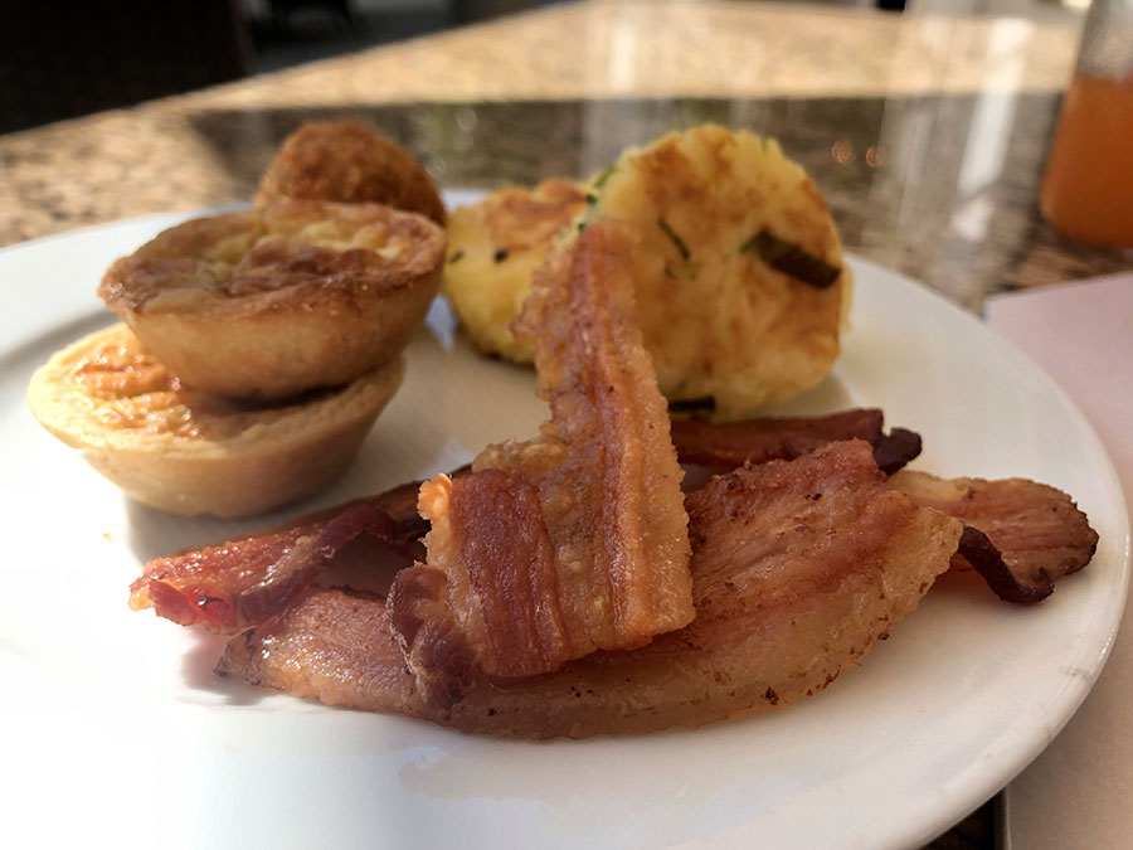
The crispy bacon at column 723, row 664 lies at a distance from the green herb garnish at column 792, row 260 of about 4.3 in.
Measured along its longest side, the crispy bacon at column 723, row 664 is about 4.2 in.
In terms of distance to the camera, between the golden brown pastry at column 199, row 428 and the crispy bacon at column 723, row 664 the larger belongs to the golden brown pastry.
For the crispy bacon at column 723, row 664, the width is 1.2 in.
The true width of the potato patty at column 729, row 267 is 2.3 in.
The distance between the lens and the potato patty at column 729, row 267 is 9.7 in.
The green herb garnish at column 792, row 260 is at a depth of 9.8 in.
